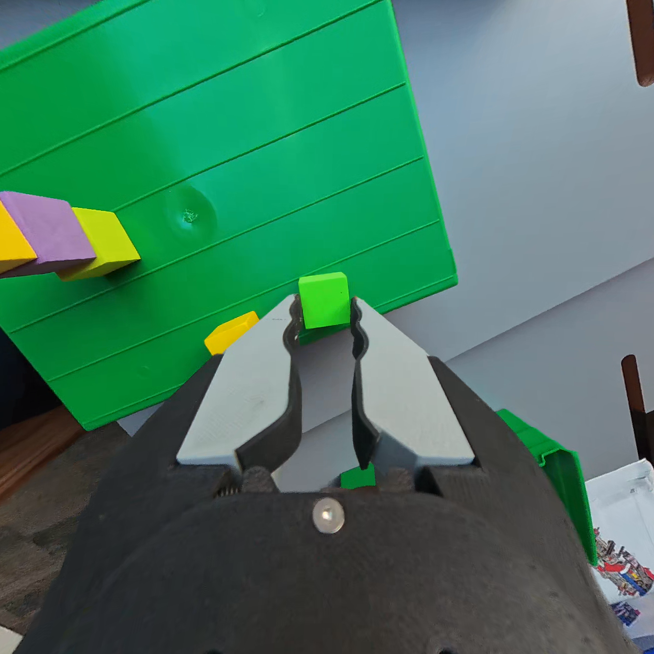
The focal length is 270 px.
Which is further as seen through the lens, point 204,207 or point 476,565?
point 204,207

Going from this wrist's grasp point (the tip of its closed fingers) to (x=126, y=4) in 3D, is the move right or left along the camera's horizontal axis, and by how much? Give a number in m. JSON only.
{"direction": "left", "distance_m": 0.089}

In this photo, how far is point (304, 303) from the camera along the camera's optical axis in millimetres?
142

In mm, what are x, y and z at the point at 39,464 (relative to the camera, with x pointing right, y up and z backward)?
(-530, -253, -505)

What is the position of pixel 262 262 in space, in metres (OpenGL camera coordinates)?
(-0.037, 0.037, -0.158)

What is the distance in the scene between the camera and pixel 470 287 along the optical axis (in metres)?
0.278

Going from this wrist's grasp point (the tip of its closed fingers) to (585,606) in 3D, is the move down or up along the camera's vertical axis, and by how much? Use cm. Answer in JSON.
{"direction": "down", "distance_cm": 5.8}

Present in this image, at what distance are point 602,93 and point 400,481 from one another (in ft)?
1.193

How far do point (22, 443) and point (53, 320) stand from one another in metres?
0.554

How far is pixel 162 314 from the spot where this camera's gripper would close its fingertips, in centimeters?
9.8

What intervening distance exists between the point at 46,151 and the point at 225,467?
0.596 feet

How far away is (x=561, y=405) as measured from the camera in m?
0.403

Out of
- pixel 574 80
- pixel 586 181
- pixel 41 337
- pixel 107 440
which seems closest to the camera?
pixel 41 337

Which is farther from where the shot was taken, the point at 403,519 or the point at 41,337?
the point at 41,337

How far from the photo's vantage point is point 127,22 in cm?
12.4

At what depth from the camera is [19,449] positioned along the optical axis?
1.600ft

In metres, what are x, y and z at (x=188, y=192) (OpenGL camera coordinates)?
(-0.073, 0.071, -0.145)

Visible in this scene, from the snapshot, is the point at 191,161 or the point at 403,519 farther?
the point at 191,161

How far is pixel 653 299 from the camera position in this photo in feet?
1.164

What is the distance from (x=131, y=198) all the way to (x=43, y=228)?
1.92 inches

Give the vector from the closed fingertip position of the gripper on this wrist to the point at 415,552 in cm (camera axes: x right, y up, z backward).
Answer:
(1.5, -5.1, 10.8)

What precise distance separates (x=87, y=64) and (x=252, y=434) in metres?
0.185

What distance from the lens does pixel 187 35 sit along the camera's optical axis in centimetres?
12.6

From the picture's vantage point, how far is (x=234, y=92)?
134 millimetres

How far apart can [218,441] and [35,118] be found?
0.601 feet

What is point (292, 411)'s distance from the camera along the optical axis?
0.075m

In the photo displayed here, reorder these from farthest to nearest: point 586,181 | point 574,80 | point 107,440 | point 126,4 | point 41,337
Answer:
point 107,440 > point 586,181 > point 574,80 > point 41,337 > point 126,4
